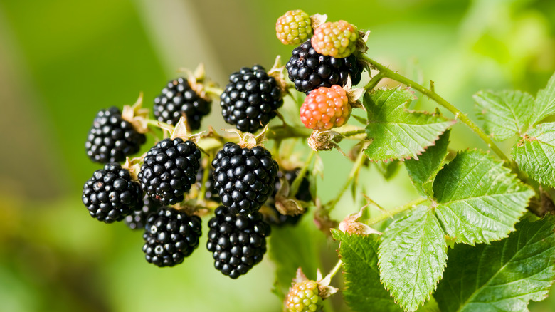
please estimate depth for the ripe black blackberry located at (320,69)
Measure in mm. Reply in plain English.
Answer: I'd estimate 236 millimeters.
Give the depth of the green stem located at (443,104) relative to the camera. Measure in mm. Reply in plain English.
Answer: It's 238 millimeters away.
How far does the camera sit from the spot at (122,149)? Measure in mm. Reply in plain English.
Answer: The spot at (122,149) sits about 281 millimeters away.
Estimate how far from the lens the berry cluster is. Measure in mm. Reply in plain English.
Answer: About 245 millimeters from the camera.
